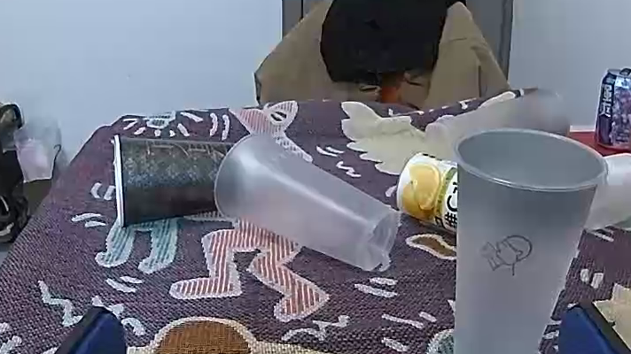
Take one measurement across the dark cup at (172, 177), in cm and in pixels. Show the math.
True span ≈ 7.5 cm
Opposite edges: (171, 218), (174, 139)
Span in the image = √((174 - 171)² + (218 - 139)²) = 79 px
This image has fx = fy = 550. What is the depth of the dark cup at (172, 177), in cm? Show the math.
Depth = focal length · true span / span in the image = 550 · 7.5 / 79 = 52.2 cm
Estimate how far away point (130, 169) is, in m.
0.468
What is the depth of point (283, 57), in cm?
129.2
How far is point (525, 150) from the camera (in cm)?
31.5
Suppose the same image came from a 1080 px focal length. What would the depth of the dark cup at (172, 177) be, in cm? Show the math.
Depth = focal length · true span / span in the image = 1080 · 7.5 / 79 = 102.5 cm
